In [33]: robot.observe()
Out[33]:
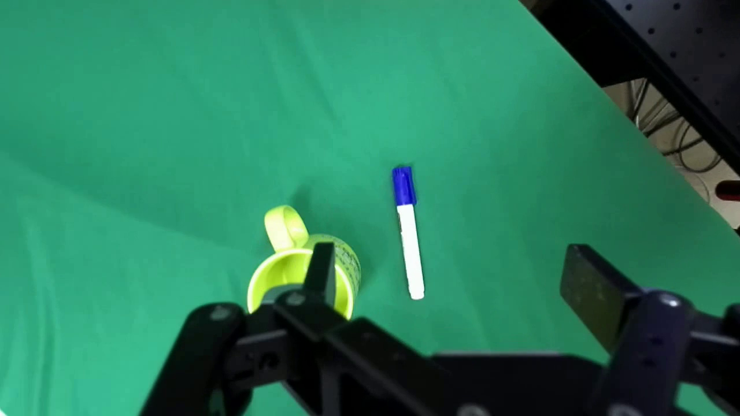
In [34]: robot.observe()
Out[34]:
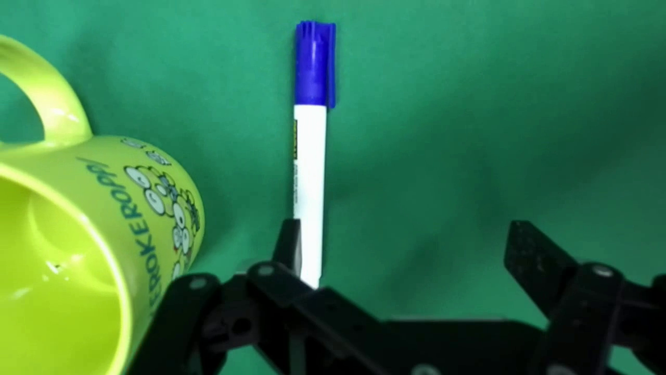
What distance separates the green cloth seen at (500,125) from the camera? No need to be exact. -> 20 cm
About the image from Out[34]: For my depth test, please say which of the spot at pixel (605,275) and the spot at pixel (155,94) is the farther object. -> the spot at pixel (155,94)
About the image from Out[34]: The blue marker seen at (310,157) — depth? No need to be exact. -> 18 cm
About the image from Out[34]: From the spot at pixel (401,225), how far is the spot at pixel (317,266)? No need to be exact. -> 5 cm
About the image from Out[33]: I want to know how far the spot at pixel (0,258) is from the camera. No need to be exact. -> 45 cm
